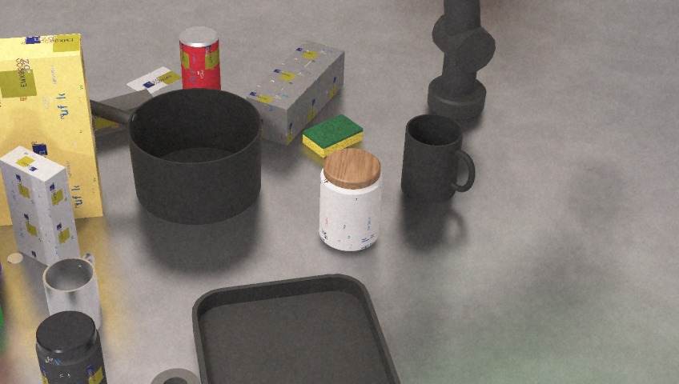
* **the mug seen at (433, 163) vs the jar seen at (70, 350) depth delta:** 38 cm
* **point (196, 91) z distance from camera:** 161 cm
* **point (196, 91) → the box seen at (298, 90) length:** 18 cm
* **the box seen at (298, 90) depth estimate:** 169 cm
